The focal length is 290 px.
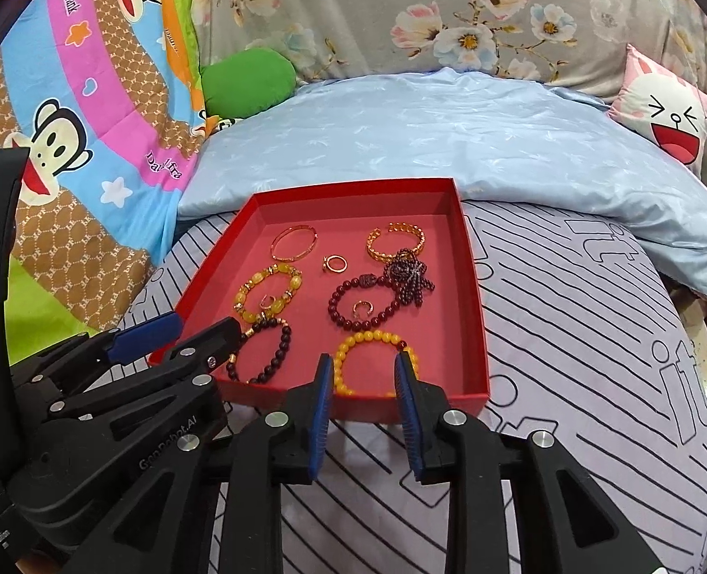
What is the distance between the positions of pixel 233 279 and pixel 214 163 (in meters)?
0.318

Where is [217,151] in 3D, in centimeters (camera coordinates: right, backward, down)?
(-30.3, -55.5, -29.9)

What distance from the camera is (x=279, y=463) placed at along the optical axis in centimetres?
6.4

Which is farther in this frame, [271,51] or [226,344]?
[271,51]

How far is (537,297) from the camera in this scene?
223 millimetres

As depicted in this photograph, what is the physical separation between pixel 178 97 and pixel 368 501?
2.900 feet

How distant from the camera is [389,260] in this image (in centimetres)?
27.9

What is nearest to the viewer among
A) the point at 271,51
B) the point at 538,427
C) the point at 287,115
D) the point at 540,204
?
the point at 538,427

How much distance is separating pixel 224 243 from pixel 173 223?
8.24 inches

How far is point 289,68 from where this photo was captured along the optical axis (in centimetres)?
82.9

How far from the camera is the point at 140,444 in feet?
0.175

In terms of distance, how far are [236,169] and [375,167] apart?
0.803 ft

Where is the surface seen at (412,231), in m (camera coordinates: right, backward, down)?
(0.063, -0.308, -0.059)

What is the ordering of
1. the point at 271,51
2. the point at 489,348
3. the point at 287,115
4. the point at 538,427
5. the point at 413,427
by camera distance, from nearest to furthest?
the point at 413,427
the point at 538,427
the point at 489,348
the point at 287,115
the point at 271,51

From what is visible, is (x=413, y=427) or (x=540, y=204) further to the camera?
(x=540, y=204)

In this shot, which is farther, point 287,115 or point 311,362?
point 287,115

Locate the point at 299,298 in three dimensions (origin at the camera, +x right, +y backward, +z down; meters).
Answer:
(-0.050, -0.273, 0.010)

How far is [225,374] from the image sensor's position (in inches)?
8.93

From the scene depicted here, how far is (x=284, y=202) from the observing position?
345mm

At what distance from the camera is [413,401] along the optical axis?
0.087 metres

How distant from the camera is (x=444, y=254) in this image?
0.914ft

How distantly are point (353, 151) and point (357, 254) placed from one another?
205 mm

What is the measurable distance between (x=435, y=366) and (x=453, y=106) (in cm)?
60.0
